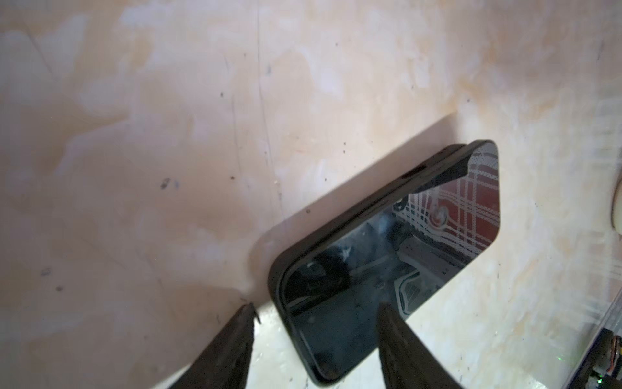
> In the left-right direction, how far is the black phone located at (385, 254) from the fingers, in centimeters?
right 3.9 cm
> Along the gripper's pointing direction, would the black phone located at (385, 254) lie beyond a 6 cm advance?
no
